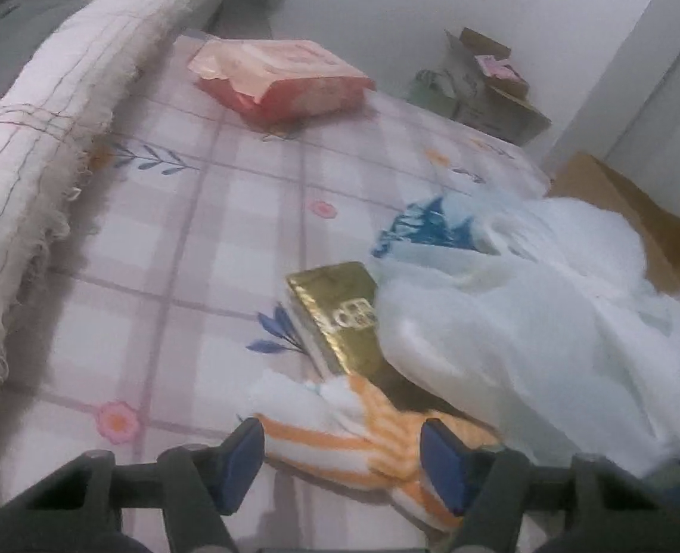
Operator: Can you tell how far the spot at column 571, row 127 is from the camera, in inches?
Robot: around 57.1 inches
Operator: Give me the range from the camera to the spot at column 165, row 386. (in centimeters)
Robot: around 19.4 centimeters
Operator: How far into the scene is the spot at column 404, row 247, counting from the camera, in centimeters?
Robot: around 23.2 centimeters
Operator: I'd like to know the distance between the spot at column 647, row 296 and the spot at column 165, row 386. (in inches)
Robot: around 10.0 inches
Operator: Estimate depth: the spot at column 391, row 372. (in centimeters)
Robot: around 21.5 centimeters
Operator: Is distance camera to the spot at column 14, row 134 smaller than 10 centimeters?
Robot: no
